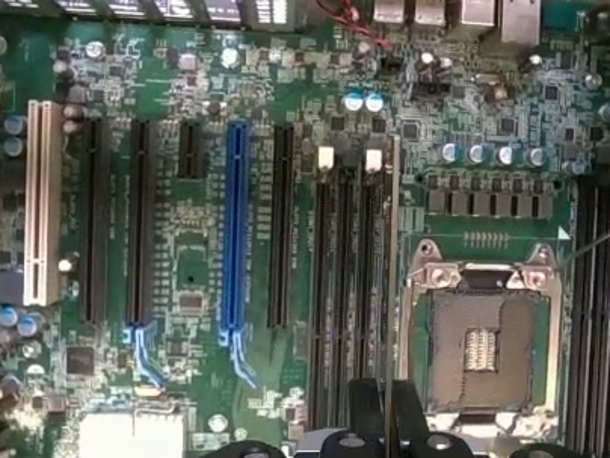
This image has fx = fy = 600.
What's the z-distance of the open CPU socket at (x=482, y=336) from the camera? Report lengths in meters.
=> Around 0.28 meters
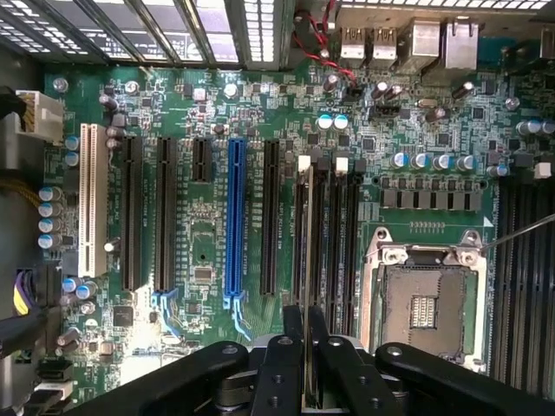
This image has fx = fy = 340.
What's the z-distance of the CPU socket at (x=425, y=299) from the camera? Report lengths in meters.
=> Around 0.21 meters
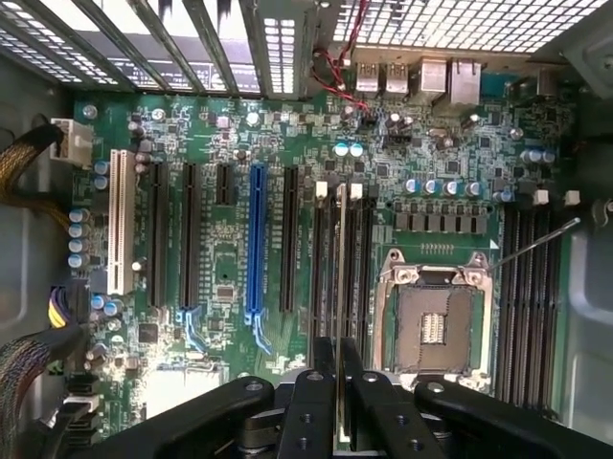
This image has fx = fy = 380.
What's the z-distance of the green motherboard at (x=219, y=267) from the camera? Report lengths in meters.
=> Around 0.24 meters
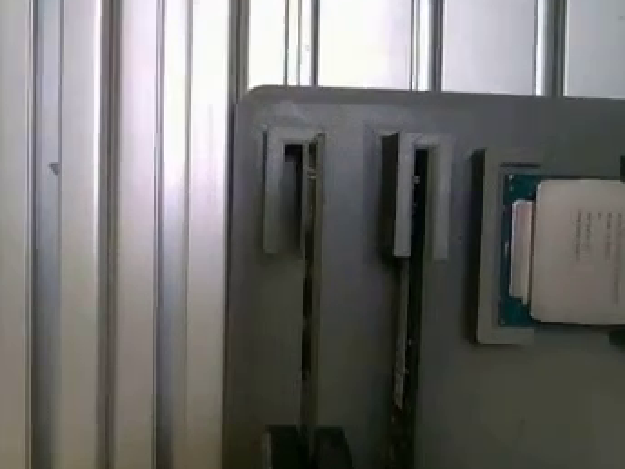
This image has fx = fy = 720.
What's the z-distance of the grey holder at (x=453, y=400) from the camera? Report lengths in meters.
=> Around 0.23 meters
